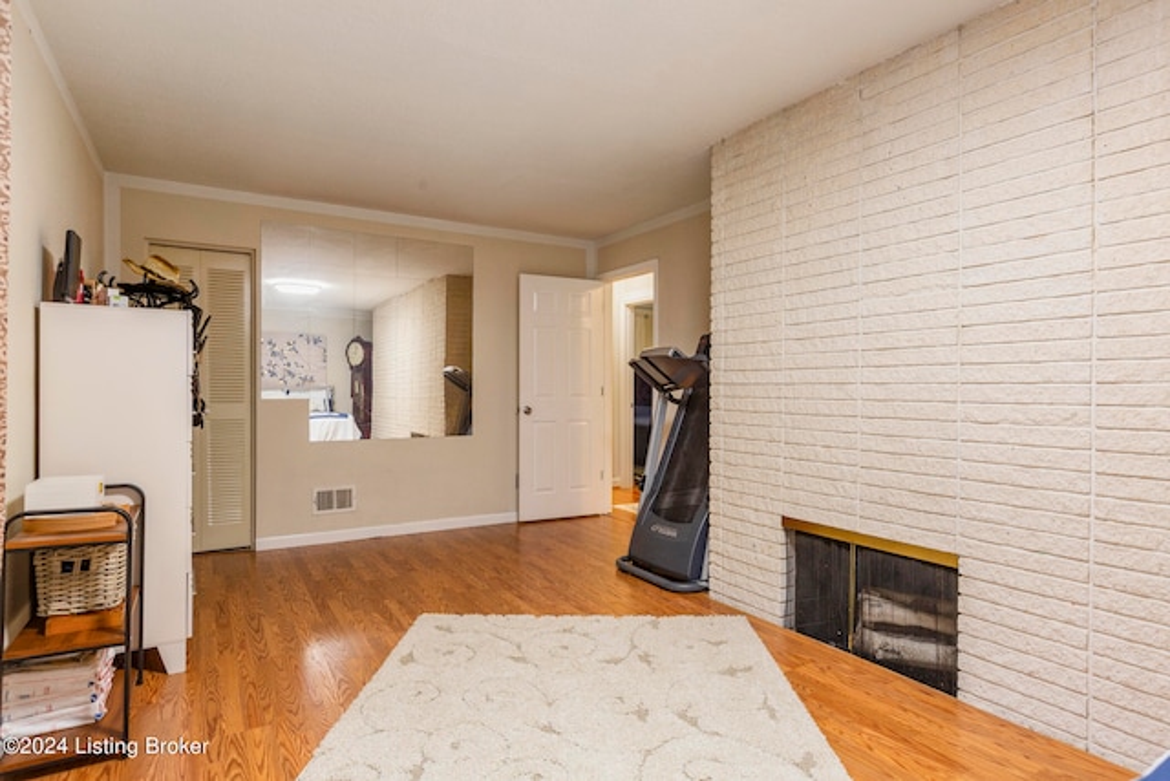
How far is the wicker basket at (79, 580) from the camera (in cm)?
210.7
